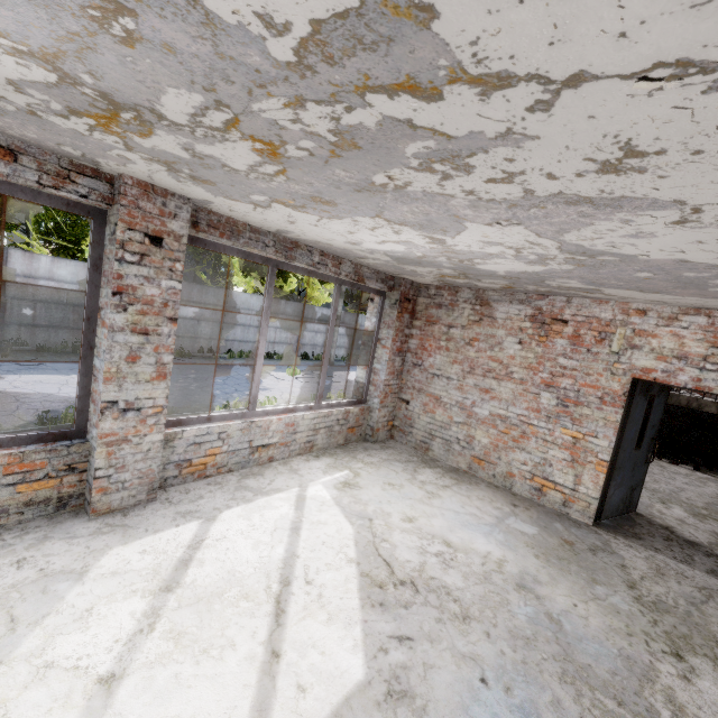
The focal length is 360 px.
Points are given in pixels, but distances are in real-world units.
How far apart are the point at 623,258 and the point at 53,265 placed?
18468 mm

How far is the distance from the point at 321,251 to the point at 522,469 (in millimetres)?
4640

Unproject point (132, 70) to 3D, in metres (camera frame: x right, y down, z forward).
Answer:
(-0.95, -1.22, 1.51)

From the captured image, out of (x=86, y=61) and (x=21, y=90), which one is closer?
(x=86, y=61)

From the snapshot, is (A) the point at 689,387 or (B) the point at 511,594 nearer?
(B) the point at 511,594

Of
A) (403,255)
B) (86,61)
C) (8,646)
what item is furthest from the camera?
(403,255)

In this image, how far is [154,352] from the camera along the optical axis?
11.7 ft

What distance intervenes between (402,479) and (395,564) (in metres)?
2.02

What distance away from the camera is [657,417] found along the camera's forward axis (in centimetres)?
569

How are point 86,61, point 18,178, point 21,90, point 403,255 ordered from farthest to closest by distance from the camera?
point 403,255 > point 18,178 > point 21,90 > point 86,61

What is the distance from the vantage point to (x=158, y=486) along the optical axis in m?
4.11

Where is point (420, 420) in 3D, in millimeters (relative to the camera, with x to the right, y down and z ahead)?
(1187, 1187, 6969)

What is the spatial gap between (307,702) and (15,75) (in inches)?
148

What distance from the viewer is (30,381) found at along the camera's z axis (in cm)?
1048

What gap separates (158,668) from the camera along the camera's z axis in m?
2.23

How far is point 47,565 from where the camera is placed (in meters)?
2.83

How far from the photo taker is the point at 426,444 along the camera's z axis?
6.86 m

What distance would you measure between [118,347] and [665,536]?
748 centimetres

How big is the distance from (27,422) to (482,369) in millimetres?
9652

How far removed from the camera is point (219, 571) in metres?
3.09

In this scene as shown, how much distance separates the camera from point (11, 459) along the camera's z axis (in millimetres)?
3076

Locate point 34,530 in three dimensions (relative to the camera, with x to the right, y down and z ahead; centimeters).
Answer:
(-288, 152, 318)

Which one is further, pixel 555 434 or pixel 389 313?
pixel 389 313
